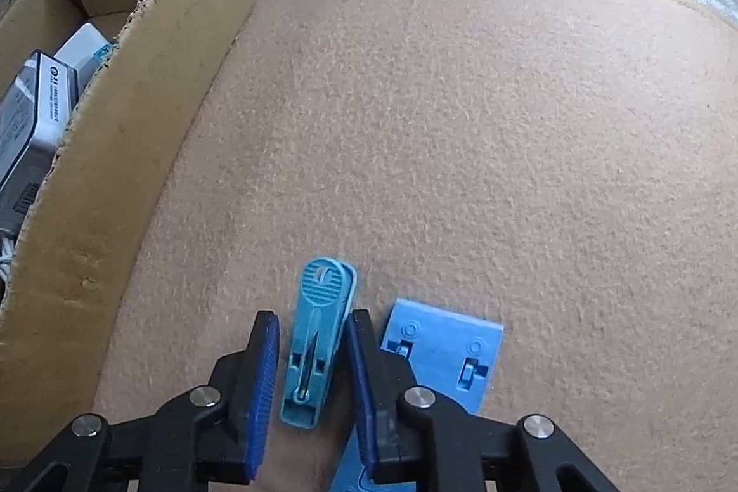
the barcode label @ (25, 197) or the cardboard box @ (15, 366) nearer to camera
the cardboard box

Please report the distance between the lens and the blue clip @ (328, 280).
0.123m

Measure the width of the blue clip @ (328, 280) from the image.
0.015m

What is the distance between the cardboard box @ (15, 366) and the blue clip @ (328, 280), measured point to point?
0.106m

